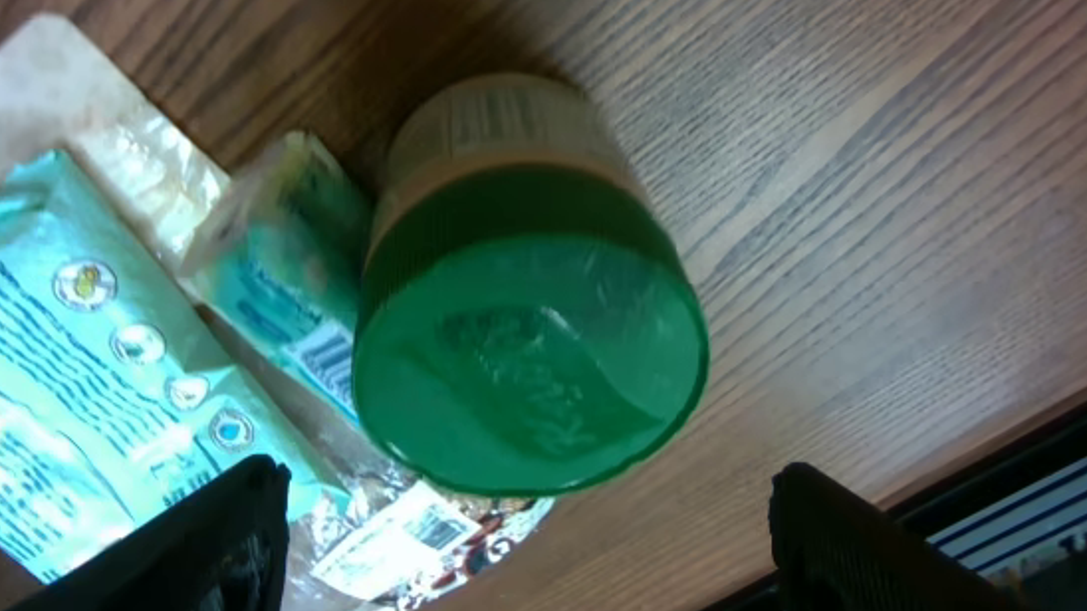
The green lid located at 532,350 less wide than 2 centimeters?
no

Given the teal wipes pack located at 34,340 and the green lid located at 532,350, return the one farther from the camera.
the teal wipes pack

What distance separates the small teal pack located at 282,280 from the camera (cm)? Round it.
14 centimeters

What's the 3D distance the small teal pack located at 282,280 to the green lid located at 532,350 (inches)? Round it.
2 inches

